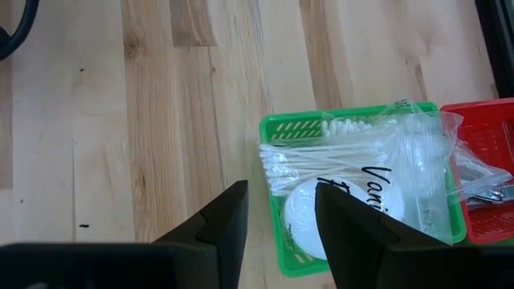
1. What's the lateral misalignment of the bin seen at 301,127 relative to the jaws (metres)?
right: 0.02 m
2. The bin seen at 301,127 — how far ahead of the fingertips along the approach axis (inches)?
4 in
